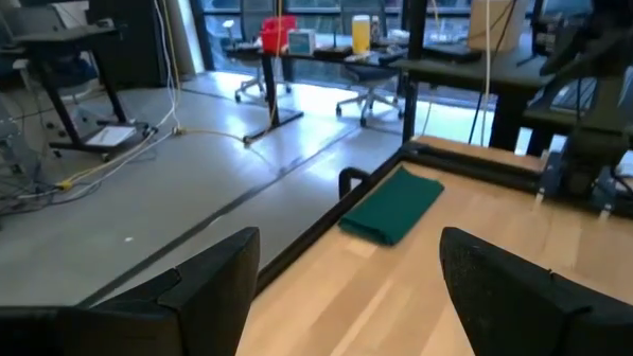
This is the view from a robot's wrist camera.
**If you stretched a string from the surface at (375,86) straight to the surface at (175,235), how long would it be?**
2.12 meters

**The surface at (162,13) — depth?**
4.03 meters

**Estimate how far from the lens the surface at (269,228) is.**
1.94 meters

